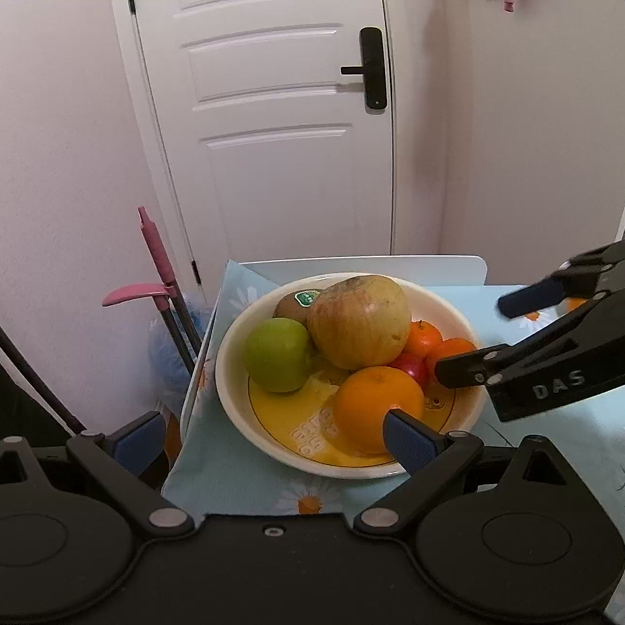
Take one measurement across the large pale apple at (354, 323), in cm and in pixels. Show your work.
True size ≈ 6.9 cm
Opposite edges: (309, 332), (410, 313)
Apparent size = √((410 - 309)² + (332 - 313)²) = 103 px
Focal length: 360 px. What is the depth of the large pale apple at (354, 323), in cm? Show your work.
Depth = focal length × true size / apparent size = 360 × 6.9 / 103 = 24.1 cm
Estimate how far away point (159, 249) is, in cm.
45.5
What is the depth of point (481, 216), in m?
0.848
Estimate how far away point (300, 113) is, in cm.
97.2
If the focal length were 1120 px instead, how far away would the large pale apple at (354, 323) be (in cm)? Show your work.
Depth = focal length × true size / apparent size = 1120 × 6.9 / 103 = 75.0 cm
